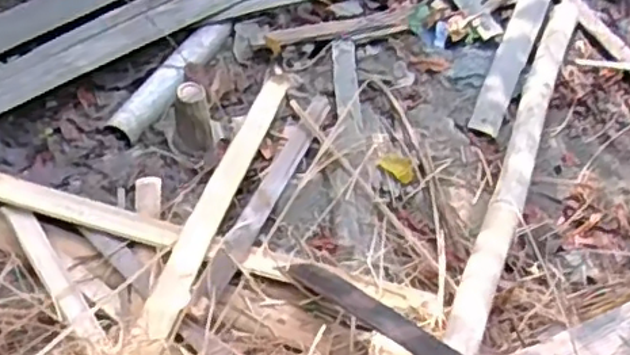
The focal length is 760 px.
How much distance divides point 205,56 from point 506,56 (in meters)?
0.46

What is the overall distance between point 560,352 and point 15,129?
742mm

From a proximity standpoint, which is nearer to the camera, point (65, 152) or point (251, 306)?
point (251, 306)

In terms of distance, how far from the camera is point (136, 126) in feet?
3.46

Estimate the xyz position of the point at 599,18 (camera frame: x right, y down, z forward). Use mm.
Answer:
(498, -277, 1337)

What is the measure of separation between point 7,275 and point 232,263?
0.803ft

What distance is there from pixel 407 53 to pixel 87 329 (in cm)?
65.8

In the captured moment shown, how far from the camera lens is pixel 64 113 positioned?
3.481 ft

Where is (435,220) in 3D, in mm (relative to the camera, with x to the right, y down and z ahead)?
(157, 56, 978)

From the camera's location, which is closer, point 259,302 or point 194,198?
point 259,302

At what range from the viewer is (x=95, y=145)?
103.2 centimetres

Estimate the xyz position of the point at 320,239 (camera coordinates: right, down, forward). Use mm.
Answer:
(7, 77, 934)

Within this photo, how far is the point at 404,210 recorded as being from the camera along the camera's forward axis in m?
0.99

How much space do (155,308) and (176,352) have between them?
0.199 ft

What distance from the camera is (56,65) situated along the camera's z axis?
1.04 metres

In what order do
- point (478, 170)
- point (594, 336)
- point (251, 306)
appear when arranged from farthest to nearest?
point (478, 170) → point (251, 306) → point (594, 336)

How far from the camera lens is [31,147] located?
1.02 metres

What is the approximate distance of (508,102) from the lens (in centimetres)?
113.2

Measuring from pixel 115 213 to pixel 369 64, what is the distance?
473mm

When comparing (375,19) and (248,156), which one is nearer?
(248,156)

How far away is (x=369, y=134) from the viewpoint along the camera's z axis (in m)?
1.05

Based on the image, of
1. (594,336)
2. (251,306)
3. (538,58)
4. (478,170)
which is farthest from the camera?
(538,58)

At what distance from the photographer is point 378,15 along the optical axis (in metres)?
1.24
